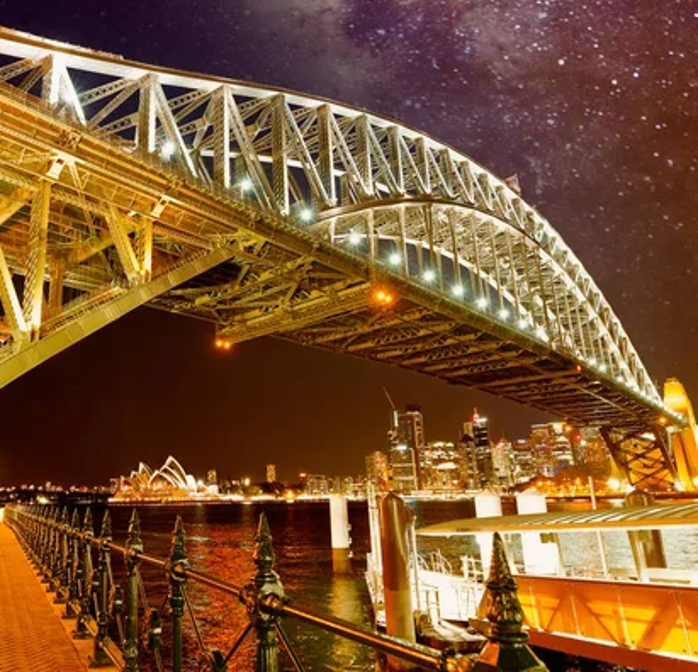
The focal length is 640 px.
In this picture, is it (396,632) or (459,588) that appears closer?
(396,632)

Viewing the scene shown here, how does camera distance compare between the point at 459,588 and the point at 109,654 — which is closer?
the point at 109,654

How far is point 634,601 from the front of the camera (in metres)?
14.2

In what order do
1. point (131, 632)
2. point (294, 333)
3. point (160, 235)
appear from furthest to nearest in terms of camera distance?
point (294, 333) → point (160, 235) → point (131, 632)

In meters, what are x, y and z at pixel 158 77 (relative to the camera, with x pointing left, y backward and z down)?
(7.28, -23.46, -9.95)

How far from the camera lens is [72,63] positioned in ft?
68.4

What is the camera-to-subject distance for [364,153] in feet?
129

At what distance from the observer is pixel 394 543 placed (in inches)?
682

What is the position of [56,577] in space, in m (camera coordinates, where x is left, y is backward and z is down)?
(4.56, -10.00, 3.75)

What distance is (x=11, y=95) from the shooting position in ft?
54.0

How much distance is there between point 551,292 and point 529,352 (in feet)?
69.2

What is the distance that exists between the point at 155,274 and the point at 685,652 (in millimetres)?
20994

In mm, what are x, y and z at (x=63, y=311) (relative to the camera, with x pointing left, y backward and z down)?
(8503, -18576, -758)

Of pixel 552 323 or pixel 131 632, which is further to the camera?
pixel 552 323

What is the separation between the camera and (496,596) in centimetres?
167

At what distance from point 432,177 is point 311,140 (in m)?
16.1

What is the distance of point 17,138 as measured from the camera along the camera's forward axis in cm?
1674

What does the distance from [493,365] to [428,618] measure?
35.0m

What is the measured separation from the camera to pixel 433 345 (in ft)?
145

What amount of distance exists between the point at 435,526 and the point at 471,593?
7.15 ft

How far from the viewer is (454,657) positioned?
5.86ft

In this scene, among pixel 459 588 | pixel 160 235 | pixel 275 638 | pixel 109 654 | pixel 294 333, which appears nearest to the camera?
pixel 275 638

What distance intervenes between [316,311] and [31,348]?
19977 millimetres
